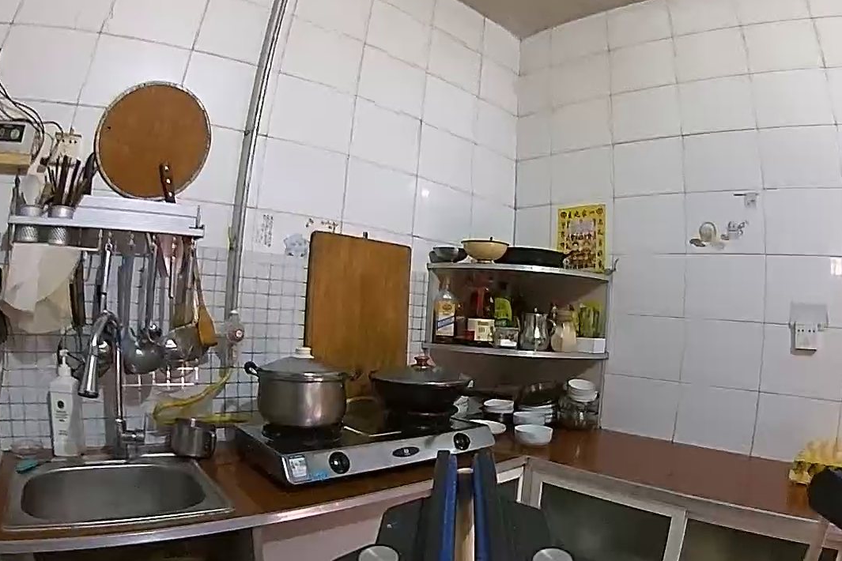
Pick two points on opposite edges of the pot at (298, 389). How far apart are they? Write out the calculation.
Physical span ≈ 19.9 cm
Edges: (292, 354), (312, 428)
Apparent span = √((312 - 292)² + (428 - 354)²) = 77 px
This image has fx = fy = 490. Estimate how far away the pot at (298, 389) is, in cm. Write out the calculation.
Depth = focal length × physical span / apparent span = 490 × 19.9 / 77 = 126.6 cm
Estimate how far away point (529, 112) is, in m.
2.296
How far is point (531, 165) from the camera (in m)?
2.291
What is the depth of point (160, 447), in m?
1.190
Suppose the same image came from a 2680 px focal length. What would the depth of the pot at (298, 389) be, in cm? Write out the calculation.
Depth = focal length × physical span / apparent span = 2680 × 19.9 / 77 = 692.6 cm
